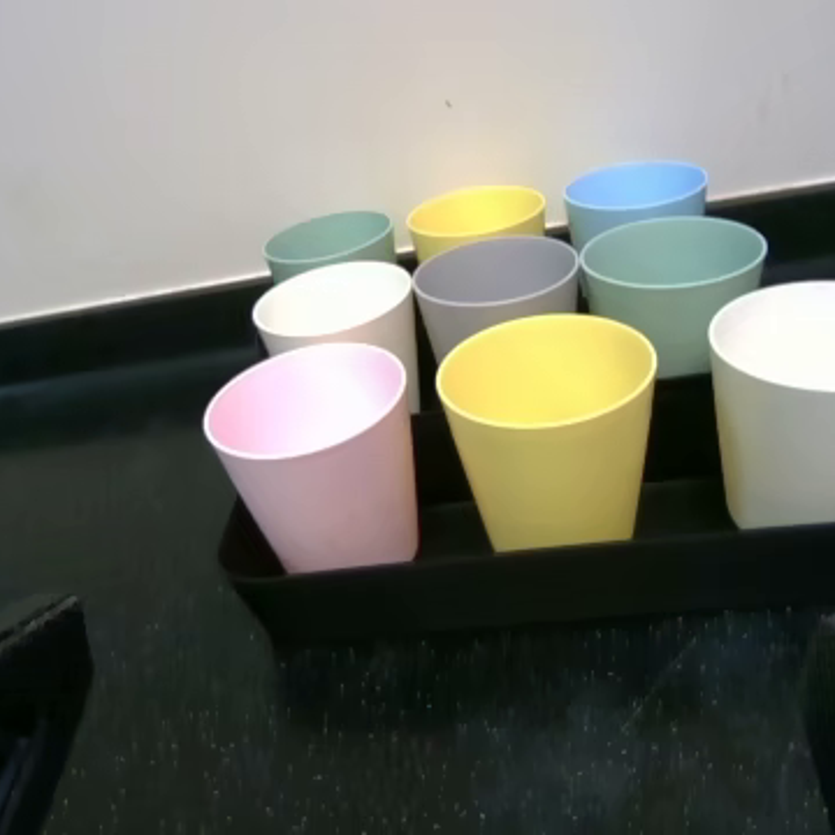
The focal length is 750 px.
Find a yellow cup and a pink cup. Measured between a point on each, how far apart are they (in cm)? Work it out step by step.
Yellow cup: at (546, 430), depth ≈ 24.1 cm
Pink cup: at (318, 453), depth ≈ 25.3 cm
Gap in the image plane ≈ 7.4 cm
Depth gap = 25.3 - 24.1 = 1.2 cm
Total distance = √(gap in the image plane² + depth gap²) = √(7.4² + 1.2²) = 7.5 cm
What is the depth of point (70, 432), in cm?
49.9
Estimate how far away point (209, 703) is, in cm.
28.5
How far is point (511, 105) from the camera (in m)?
0.470
